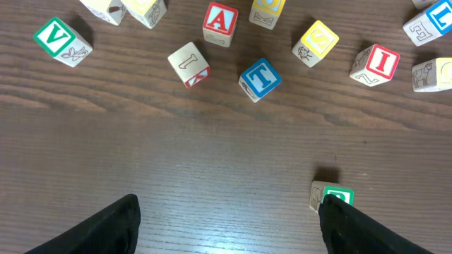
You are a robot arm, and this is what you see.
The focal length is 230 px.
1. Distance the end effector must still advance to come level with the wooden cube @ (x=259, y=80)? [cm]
15.0
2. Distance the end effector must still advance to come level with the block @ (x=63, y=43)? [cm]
15.8
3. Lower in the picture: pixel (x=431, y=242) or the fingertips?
pixel (x=431, y=242)
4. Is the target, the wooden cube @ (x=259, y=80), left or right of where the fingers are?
right
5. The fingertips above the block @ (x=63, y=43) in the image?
no
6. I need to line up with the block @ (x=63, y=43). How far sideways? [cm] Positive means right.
-15.6
